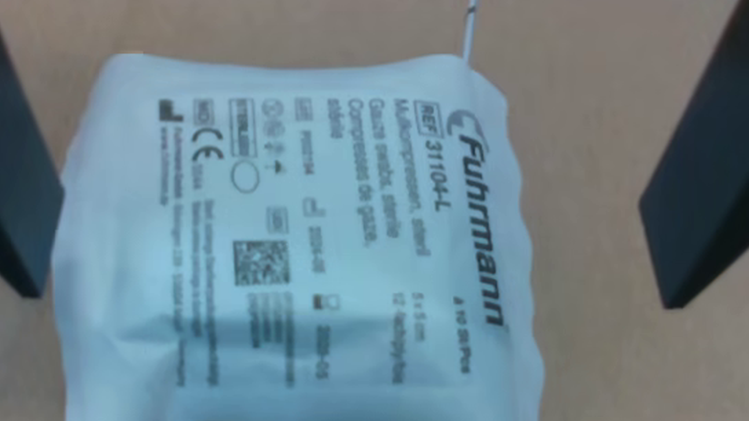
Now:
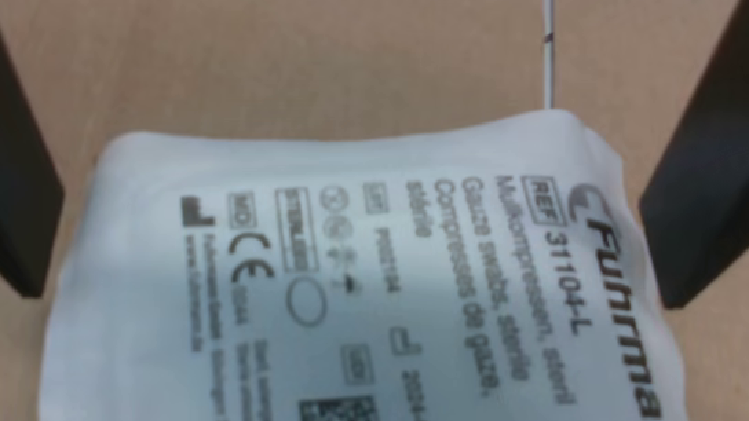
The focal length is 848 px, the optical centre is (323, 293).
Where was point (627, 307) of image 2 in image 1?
[481, 198]
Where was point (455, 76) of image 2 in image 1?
[393, 35]
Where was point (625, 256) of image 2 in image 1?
[488, 164]
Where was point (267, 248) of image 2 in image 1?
[220, 139]
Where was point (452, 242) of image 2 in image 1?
[356, 143]
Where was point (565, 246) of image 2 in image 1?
[439, 152]
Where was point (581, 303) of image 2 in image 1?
[445, 191]
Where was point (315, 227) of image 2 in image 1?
[257, 127]
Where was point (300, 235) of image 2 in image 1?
[245, 132]
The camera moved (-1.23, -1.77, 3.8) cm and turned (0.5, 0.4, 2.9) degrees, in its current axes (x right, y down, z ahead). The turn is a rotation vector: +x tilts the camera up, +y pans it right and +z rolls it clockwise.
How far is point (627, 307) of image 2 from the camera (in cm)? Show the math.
Same point in image 1: (481, 198)
Lens distortion: small
With the camera's turn undone = (481, 198) rotated by (-0.5, -0.4, -2.9) degrees = (470, 198)
Shift in x = 470 - 627 = -157 px
Pixels from centre = 470 - 323 = 147 px
Depth = (focal length * move right - pixels from centre * move ahead) / shift = (848 * (-1.23) - 147 * 3.8) / (-157) = (-1043.04 - 558.6) / (-157) = -1601.64 / (-157) = 10.2 cm
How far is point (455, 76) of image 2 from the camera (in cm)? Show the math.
Same point in image 1: (393, 35)
Lens distortion: small
With the camera's turn undone = (393, 35) rotated by (-0.5, -0.4, -2.9) degrees = (374, 40)
Shift in x = 374 - 455 = -81 px
Pixels from centre = 374 - 323 = 51 px
Depth = (focal length * move right - pixels from centre * move ahead) / shift = (848 * (-1.23) - 51 * 3.8) / (-81) = (-1043.04 - 193.8) / (-81) = -1236.84 / (-81) = 15.3 cm
